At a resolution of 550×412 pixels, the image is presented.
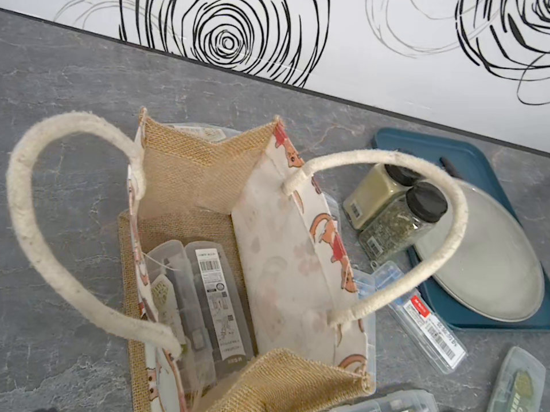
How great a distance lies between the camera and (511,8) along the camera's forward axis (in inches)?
23.61

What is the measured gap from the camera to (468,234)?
1.850 feet

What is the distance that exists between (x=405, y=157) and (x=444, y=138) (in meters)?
0.400

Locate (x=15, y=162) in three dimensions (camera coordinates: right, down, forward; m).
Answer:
(-0.114, -0.018, 0.160)

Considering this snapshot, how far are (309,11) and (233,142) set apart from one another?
1.166 feet

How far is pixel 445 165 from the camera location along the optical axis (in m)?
0.644

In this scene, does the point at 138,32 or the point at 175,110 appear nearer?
the point at 175,110

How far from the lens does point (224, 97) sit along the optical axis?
1.823 ft

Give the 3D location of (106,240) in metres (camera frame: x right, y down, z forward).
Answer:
(-0.173, 0.033, 0.381)

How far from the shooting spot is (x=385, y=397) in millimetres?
394

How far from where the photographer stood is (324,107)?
625 mm

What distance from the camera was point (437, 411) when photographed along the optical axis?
41.3cm

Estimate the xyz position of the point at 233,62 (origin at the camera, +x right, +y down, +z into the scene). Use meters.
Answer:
(-0.071, -0.220, 0.625)

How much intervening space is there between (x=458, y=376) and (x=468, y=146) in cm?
37.9

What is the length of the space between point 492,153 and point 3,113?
0.762 m

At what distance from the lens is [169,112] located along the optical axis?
50.2 centimetres

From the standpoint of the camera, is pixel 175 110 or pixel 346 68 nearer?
pixel 175 110

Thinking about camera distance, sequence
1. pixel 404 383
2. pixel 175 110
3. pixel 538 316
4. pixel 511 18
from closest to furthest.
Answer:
pixel 404 383, pixel 175 110, pixel 538 316, pixel 511 18

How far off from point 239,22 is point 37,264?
1.668 ft

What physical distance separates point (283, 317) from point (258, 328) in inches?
1.34

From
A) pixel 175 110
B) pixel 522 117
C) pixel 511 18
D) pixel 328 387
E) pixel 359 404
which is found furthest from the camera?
pixel 522 117

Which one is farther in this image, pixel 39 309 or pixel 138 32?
pixel 138 32

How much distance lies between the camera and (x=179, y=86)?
0.535 metres
